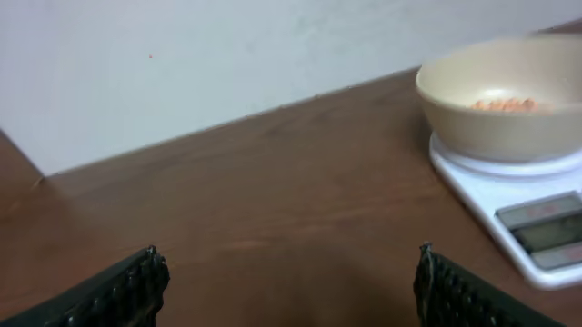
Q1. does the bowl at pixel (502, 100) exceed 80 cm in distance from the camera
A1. Nope.

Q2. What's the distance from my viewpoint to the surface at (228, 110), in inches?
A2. It's 23.2 in away.

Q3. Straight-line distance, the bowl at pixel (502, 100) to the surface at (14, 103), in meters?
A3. That's roughly 0.782 m.

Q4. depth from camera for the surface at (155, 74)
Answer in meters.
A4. I'd say 0.539 m.

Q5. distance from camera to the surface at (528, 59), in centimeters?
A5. Somewhere near 31.1 cm.

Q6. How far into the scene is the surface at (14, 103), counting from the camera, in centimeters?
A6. It's 53.9 cm away.

